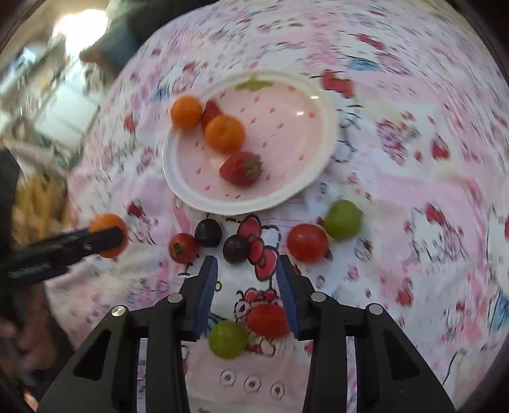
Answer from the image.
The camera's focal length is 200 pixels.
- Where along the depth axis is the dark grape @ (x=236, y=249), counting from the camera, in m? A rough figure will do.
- Roughly 0.17 m from the viewpoint.
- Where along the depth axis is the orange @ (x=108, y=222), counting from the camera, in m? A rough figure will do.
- Roughly 0.15 m from the viewpoint.
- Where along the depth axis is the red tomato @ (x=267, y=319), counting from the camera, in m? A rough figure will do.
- Roughly 0.13 m from the viewpoint.
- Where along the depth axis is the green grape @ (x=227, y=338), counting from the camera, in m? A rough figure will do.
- Roughly 0.13 m from the viewpoint.
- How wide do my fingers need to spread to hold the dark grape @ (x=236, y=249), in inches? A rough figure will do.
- Around 1 in, I'd say.
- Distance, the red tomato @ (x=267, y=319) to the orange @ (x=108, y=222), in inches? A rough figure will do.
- That's roughly 6 in.
